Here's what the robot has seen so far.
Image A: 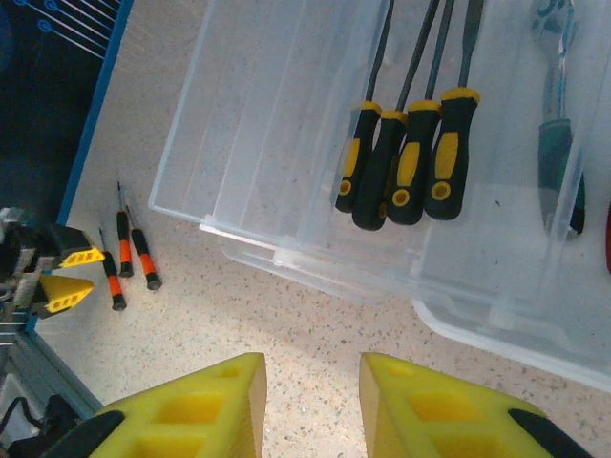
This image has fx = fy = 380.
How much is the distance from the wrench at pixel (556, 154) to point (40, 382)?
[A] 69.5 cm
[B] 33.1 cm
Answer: A
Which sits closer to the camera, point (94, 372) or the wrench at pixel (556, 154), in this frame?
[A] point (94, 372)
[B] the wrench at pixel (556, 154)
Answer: B
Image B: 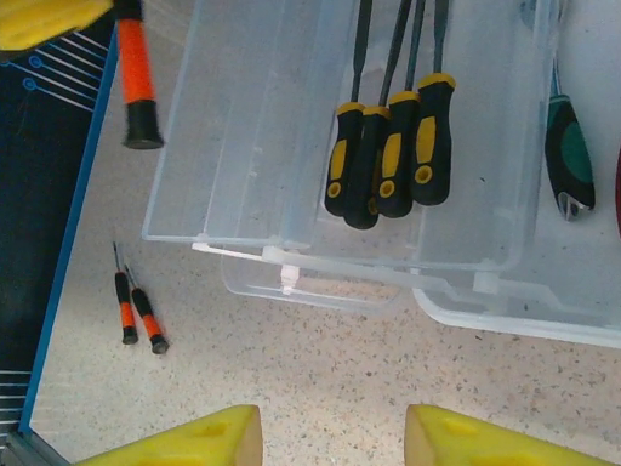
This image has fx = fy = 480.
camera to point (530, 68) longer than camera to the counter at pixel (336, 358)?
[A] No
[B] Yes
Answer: A
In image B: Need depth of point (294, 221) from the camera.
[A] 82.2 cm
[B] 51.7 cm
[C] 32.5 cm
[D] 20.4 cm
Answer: D
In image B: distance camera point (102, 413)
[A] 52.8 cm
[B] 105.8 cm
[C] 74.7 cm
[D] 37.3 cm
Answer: A
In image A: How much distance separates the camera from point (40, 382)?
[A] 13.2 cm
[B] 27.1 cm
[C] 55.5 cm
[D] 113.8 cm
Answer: C
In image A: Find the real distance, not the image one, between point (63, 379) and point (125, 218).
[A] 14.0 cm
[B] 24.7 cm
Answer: B
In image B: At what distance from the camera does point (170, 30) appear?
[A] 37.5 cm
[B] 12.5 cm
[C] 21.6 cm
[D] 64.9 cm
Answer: D
